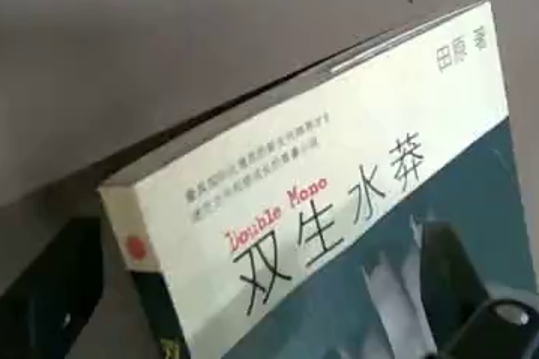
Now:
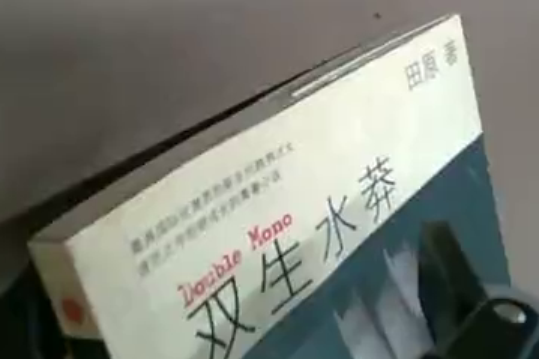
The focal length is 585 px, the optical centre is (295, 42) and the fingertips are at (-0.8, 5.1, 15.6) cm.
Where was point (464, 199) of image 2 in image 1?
[488, 177]
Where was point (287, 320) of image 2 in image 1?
[320, 273]
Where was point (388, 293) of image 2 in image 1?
[413, 257]
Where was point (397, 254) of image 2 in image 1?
[422, 221]
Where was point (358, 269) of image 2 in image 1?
[385, 233]
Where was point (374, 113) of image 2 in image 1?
[406, 91]
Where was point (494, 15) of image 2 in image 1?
[524, 3]
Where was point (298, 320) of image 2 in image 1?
[329, 274]
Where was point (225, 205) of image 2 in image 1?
[268, 165]
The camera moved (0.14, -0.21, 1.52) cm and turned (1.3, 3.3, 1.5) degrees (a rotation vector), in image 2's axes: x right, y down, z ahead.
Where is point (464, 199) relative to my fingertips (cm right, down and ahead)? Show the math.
In image 1: (488, 177)
Lens distortion: small
Without the rotation = (488, 177) rotated by (-1.3, -3.3, -1.5) degrees = (456, 184)
Shift in y = 184 − 199 = -15 px
Pixels from centre = 184 − 42 = 142 px
Depth = (focal length × move down − pixels from centre × move ahead) / shift = (585 × (-0.21) − 142 × 1.52) / (-15) = (-122.85 − 215.84) / (-15) = -338.69 / (-15) = 22.6 cm
Right of the camera = (x − centre x) × depth / focal length = (464 − 295) × 22.6 / 585 = 6.5 cm
Down from the camera = (y − centre y) × depth / focal length = (199 − 42) × 22.6 / 585 = 6.1 cm
From the fingertips = (right, down, depth) − fingertips = (6.5, 6.1, 22.6) − (-0.8, 5.1, 15.6) = (7.3, 1.0, 7.0) cm
Is that point where the fingertips would close? no
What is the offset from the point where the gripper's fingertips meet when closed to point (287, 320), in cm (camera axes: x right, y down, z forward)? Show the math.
In image 1: (320, 273)
Lens distortion: small
Without the rotation = (320, 273) rotated by (-1.3, -3.3, -1.5) degrees = (293, 288)
Shift in y = 288 − 320 = -32 px
Pixels from centre = 288 − 42 = 246 px
Depth = (focal length × move down − pixels from centre × move ahead) / shift = (585 × (-0.21) − 246 × 1.52) / (-32) = (-122.85 − 373.92) / (-32) = -496.77 / (-32) = 15.5 cm
Right of the camera = (x − centre x) × depth / focal length = (287 − 295) × 15.5 / 585 = -0.2 cm
Down from the camera = (y − centre y) × depth / focal length = (320 − 42) × 15.5 / 585 = 7.4 cm
From the fingertips = (right, down, depth) − fingertips = (-0.2, 7.4, 15.5) − (-0.8, 5.1, 15.6) = (0.6, 2.3, -0.1) cm
Is that point where the fingertips would close? no
